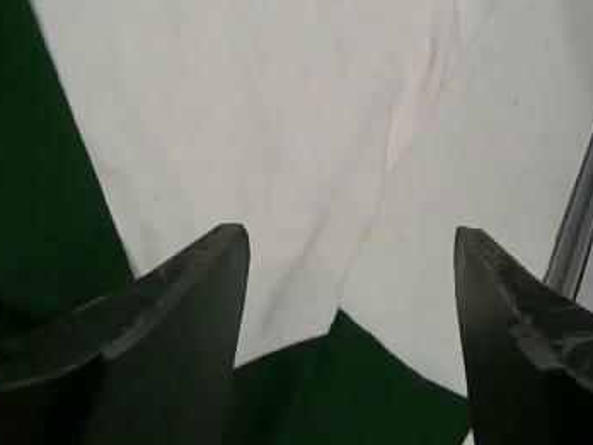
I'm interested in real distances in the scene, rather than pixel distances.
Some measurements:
distance between the point at (508, 215) and the point at (108, 399) = 411 millimeters
range the point at (394, 263) to the point at (466, 288) = 230 millimeters
estimated depth of the point at (309, 57) = 322 millimeters
camera depth of the point at (508, 215) = 454 millimeters
the point at (534, 28) minus the point at (466, 288) depth = 400 millimeters
